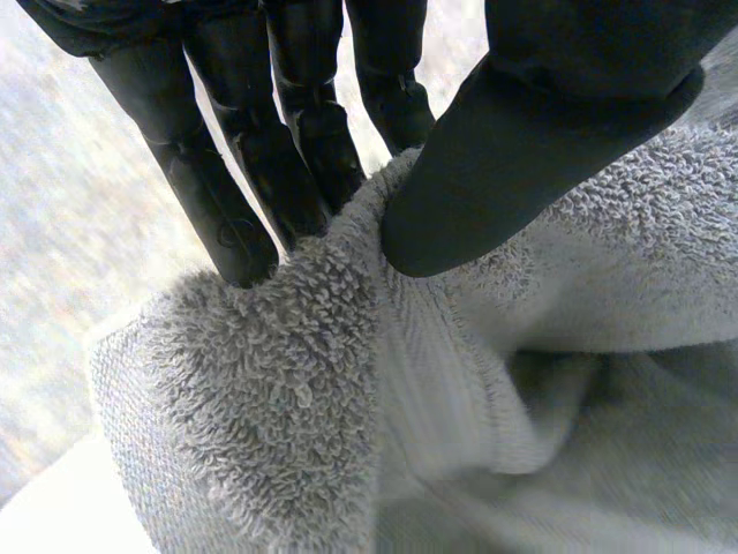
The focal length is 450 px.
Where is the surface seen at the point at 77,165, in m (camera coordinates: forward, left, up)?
(0.590, 0.384, 0.152)

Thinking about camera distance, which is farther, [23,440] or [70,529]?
[23,440]

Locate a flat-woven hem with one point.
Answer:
(431, 392)

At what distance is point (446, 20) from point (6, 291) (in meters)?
0.823

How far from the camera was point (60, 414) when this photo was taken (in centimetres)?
63.1

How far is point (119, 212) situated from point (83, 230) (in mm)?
50

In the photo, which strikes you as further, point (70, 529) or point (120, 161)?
point (120, 161)

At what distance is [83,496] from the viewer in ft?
1.723

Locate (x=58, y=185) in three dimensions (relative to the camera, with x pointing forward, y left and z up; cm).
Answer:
(58.3, 40.6, 12.4)

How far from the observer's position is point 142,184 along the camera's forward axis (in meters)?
0.631

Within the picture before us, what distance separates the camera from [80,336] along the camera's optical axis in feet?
2.055

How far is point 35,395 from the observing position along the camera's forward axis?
61.2 cm

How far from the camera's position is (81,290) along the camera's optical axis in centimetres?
61.7

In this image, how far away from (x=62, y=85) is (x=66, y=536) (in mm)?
530

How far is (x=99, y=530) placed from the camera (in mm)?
452

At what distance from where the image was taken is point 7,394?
59.7 centimetres

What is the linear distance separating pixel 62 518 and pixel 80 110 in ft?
1.630
